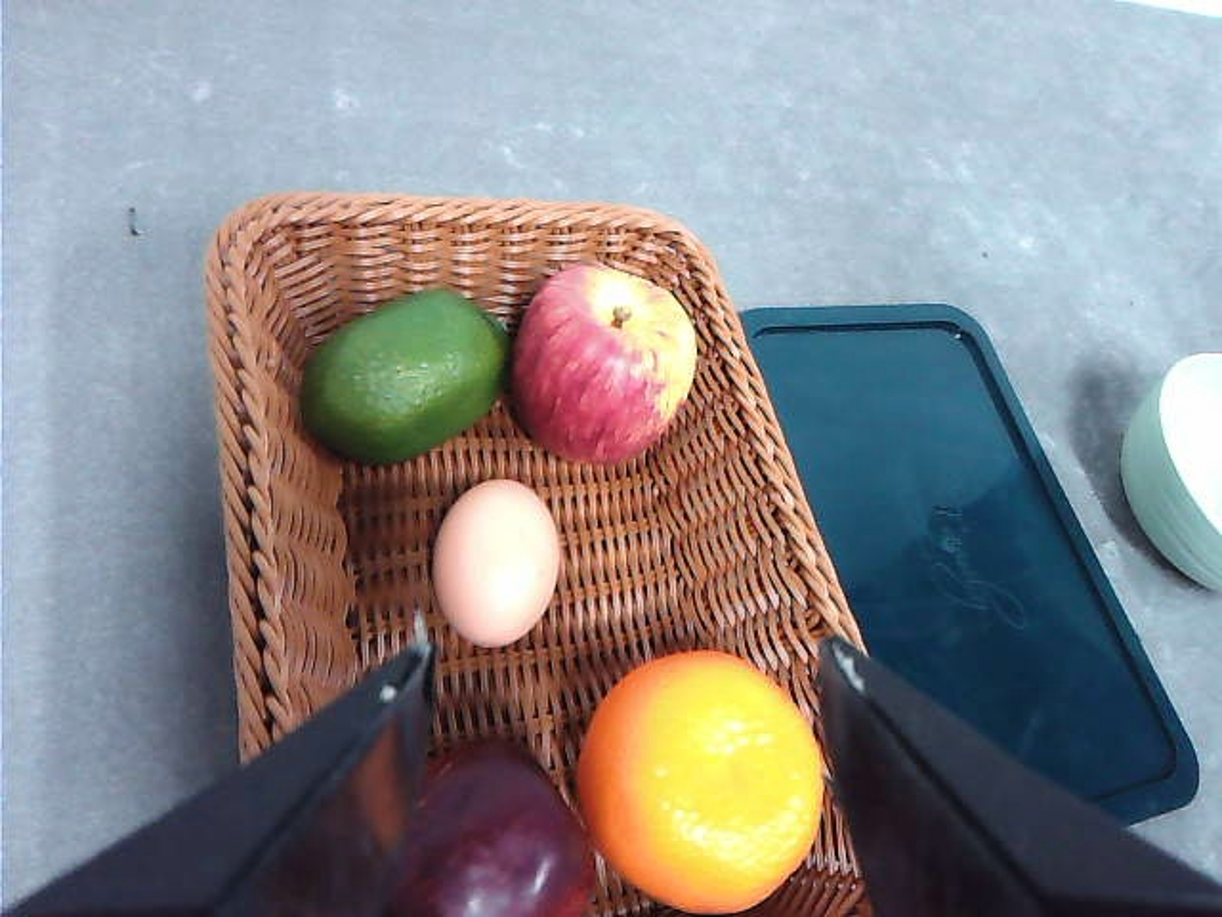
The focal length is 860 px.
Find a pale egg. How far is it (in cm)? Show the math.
Pixel: (497, 562)
Edge pixels: (497, 480), (497, 646)
Size in the image = 646 - 480 = 166 px
Physical size ≈ 5.9 cm
Depth = focal length * physical size / size in the image = 860 * 5.9 / 166 = 30.6 cm
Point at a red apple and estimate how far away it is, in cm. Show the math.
Pixel: (602, 363)
Edge pixels: (565, 457), (637, 276)
Size in the image = sqrt((637 - 565)^2 + (457 - 276)^2) = 195 px
Physical size ≈ 7.6 cm
Depth = focal length * physical size / size in the image = 860 * 7.6 / 195 = 33.5 cm
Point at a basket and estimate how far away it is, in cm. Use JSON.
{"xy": [270, 497], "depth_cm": 26.8}
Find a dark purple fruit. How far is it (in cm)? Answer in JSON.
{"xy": [501, 841], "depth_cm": 23.2}
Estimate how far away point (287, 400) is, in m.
0.313
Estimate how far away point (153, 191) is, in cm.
38.2
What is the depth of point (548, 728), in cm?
31.3
